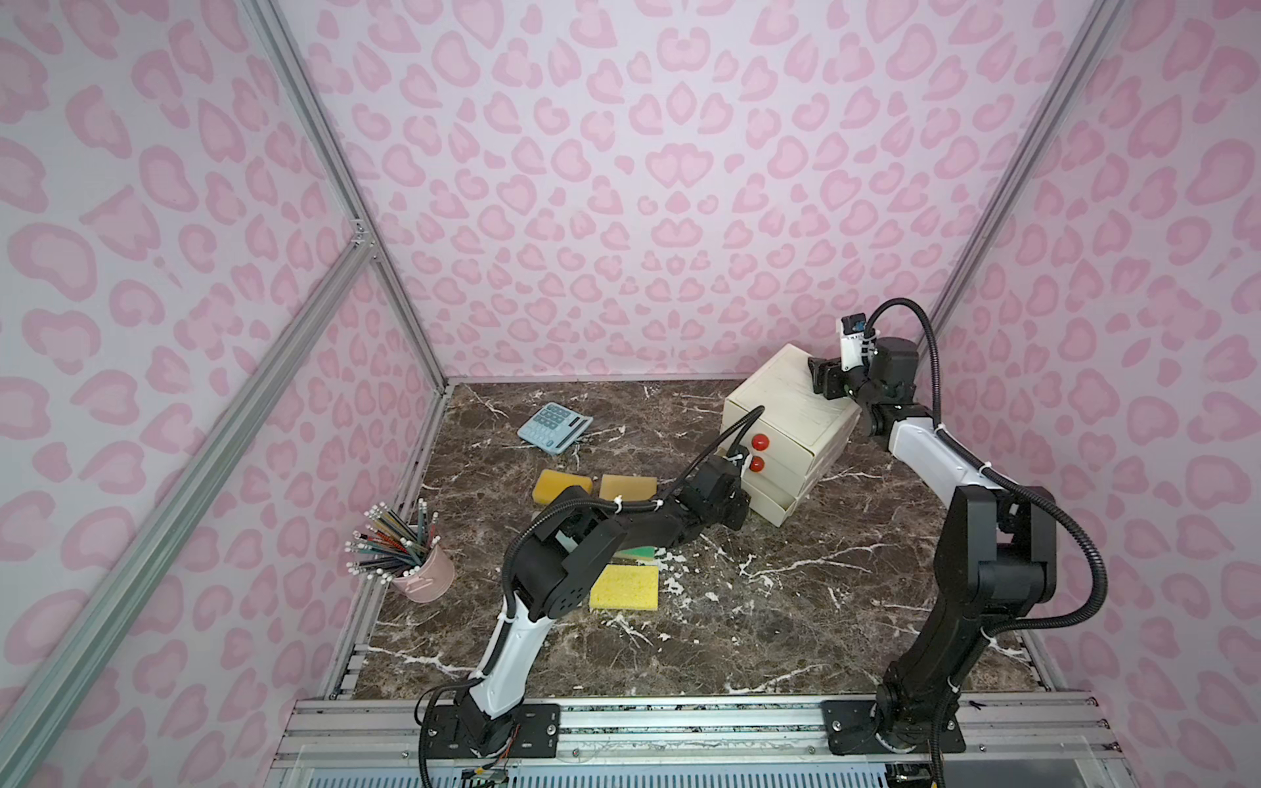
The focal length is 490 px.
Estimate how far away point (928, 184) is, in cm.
91.1
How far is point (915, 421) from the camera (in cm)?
67.8
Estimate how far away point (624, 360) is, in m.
1.238
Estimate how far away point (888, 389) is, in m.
0.737
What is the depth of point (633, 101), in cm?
81.7
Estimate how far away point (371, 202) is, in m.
0.928
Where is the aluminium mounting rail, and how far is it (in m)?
(1067, 733), 0.747 m
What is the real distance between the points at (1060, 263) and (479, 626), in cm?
116.4
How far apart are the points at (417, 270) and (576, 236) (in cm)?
35.1
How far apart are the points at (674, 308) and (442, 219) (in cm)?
50.7
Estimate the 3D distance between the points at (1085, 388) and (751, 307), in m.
0.610
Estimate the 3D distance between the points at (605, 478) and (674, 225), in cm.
53.4
